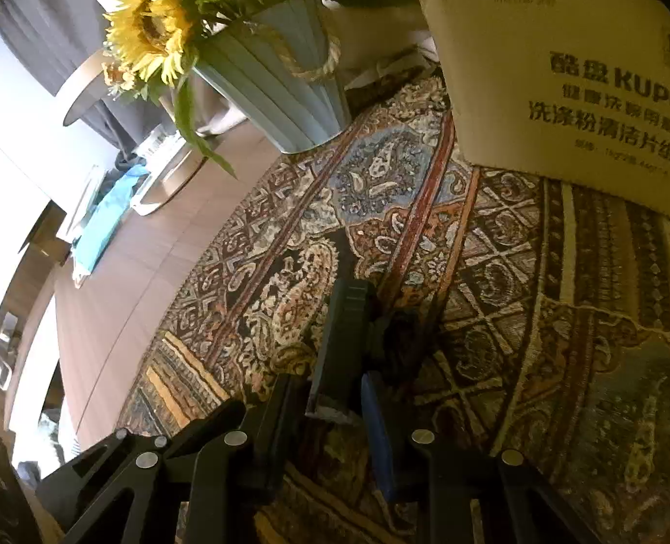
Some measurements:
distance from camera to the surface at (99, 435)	20 cm
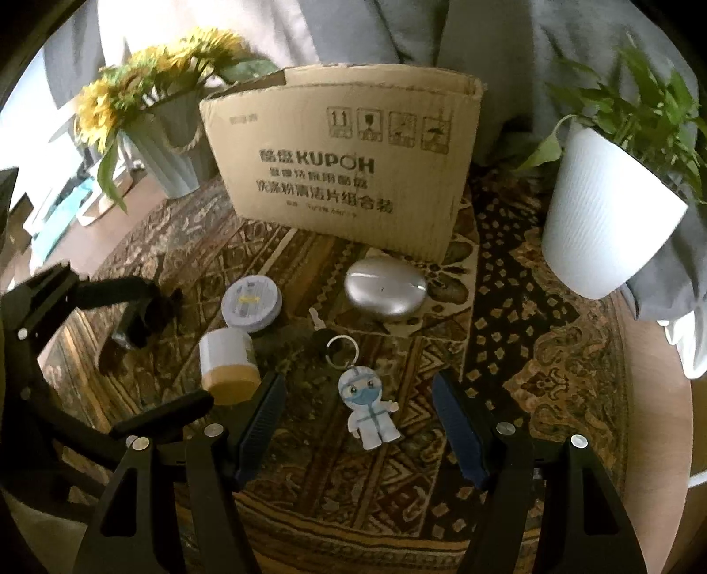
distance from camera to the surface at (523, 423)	15 cm
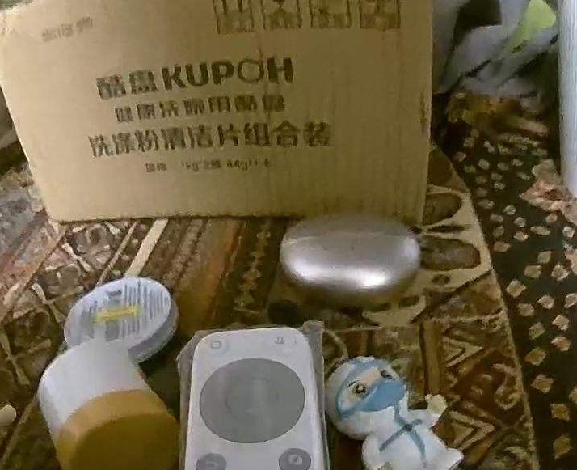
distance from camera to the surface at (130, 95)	24 cm
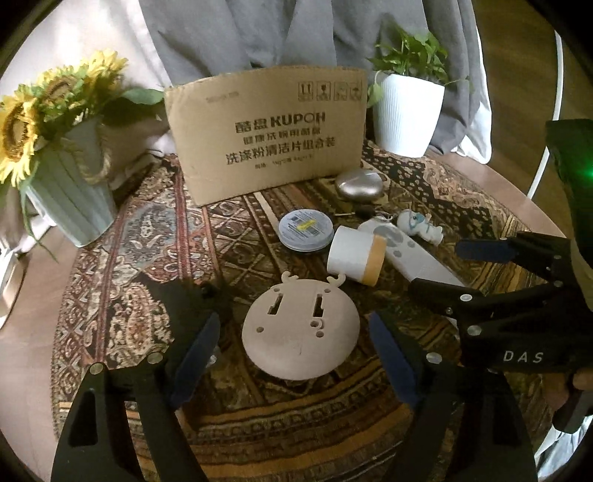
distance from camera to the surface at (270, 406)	12 cm
